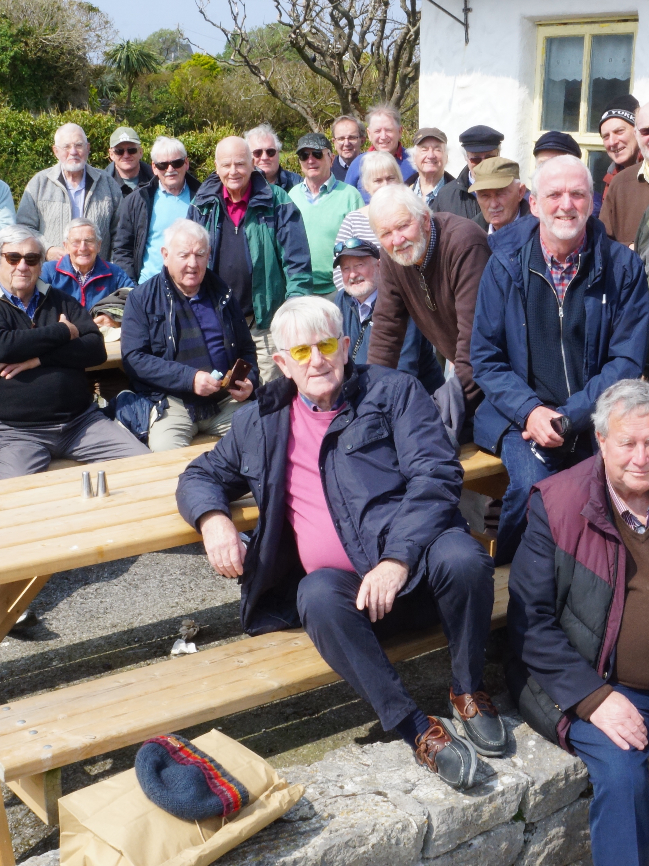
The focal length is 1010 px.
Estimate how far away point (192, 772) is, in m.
2.238
